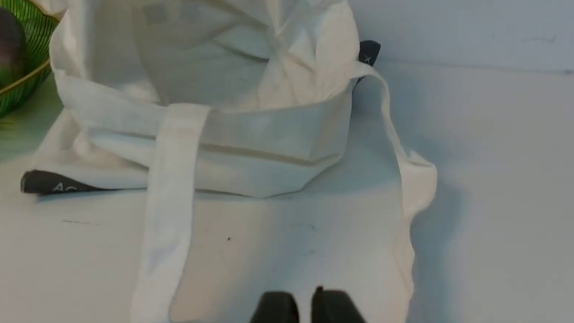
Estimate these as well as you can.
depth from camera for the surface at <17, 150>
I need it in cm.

Looks like 45.6 cm.

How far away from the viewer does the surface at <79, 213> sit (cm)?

Approximately 39.7 cm.

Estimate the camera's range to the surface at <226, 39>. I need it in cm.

About 56.4 cm.

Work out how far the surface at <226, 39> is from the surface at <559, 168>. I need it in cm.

I get 28.4 cm.

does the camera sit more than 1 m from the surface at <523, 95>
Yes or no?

no

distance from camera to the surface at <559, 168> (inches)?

17.5 in or so.

